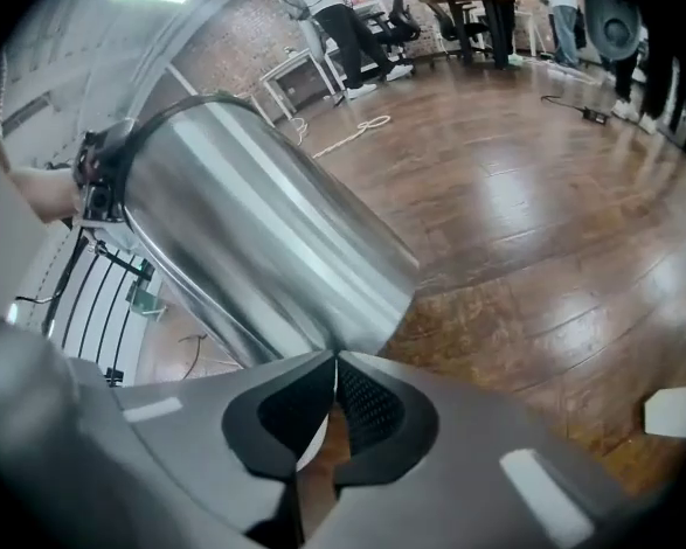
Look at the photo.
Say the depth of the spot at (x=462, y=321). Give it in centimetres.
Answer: 22.2 centimetres or so.
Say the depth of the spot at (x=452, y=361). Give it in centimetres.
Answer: 20.7 centimetres or so.
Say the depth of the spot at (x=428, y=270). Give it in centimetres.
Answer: 27.6 centimetres or so.
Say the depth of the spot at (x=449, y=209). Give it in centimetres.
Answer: 30.1 centimetres or so.
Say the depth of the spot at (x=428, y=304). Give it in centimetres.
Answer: 25.6 centimetres or so.
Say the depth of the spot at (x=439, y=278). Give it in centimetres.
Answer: 26.2 centimetres or so.
